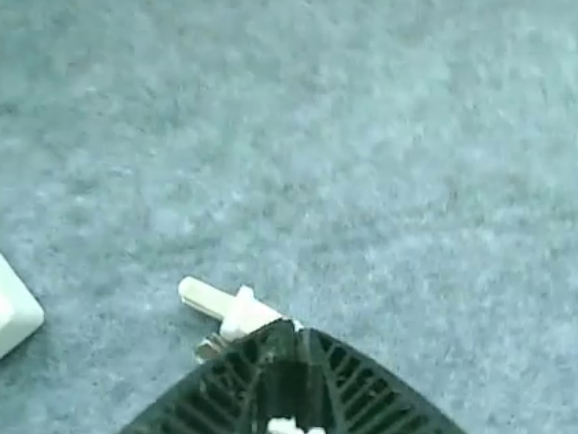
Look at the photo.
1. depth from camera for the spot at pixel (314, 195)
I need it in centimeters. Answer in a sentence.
The depth is 19.9 cm.
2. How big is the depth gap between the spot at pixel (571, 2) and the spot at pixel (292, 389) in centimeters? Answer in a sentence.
The spot at pixel (571, 2) sits 9.3 cm further back.
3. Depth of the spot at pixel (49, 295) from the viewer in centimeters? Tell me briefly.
About 19.4 cm from the camera.
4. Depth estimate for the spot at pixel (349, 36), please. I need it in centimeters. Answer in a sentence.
I'd estimate 21.0 cm.
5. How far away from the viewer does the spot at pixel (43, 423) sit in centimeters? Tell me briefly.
Roughly 18.7 cm.
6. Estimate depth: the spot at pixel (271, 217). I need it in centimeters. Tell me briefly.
About 19.8 cm from the camera.
